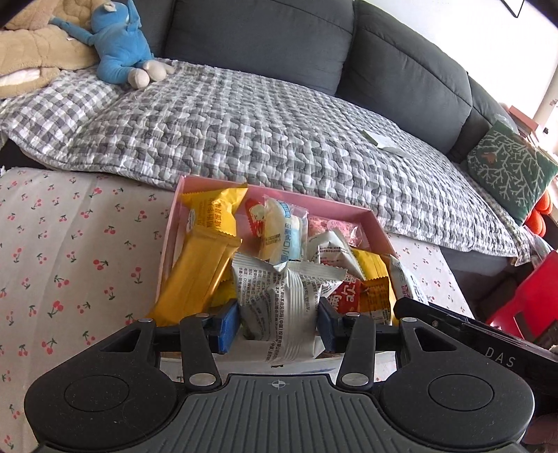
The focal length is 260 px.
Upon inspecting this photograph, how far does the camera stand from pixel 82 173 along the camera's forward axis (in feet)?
0.884

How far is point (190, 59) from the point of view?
573mm

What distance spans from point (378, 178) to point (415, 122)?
2.030ft

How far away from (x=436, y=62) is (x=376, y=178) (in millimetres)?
790

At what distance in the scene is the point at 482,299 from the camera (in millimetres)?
785

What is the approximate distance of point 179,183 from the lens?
0.251 m

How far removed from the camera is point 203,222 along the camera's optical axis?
219mm

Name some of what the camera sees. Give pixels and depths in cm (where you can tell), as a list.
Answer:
- crumpled grey-white packet [289,296]: 13.5 cm
- green cushion [509,167]
- pink box [375,223]: 33.2 cm
- blue plush toy [118,45]: 37.0 cm
- checked quilt [243,128]: 34.8 cm
- red stool [533,296]

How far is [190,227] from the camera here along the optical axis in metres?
0.222

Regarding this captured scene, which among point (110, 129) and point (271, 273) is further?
point (110, 129)

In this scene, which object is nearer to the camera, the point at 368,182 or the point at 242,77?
the point at 368,182

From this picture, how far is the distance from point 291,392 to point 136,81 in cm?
56.6

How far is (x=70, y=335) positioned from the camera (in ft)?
0.516

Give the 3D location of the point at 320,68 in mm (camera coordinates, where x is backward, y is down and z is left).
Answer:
(-668, -532, -127)

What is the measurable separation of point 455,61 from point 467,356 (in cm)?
127.5

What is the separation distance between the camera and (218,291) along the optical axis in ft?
0.579

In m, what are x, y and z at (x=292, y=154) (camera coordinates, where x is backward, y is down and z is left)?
(-0.351, -0.121, -0.018)

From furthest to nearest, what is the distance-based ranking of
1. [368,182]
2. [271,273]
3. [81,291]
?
[368,182]
[81,291]
[271,273]
